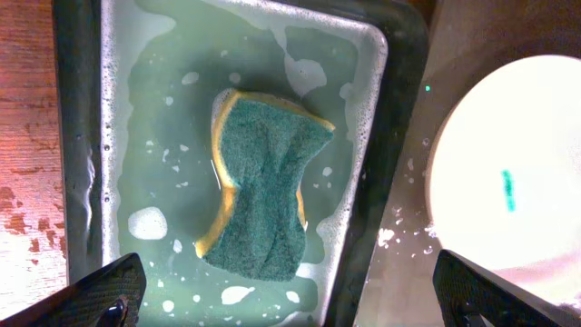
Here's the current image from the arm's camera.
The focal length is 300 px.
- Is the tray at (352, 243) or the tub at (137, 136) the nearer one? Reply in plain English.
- Comparing the tray at (352, 243) with the tub at (137, 136), the nearer to the camera is the tub.
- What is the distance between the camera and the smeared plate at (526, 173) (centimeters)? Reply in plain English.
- In camera coordinates, the smeared plate at (526, 173) has a depth of 24.9 centimeters.
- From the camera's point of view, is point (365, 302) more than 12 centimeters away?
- yes
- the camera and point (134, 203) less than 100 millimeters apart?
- no
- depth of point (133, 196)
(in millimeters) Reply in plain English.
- Point (133, 196) appears at a camera distance of 196 millimeters.
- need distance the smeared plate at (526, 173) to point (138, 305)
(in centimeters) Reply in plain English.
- The actual distance between the smeared plate at (526, 173) and point (138, 305) is close to 29.7 centimeters.
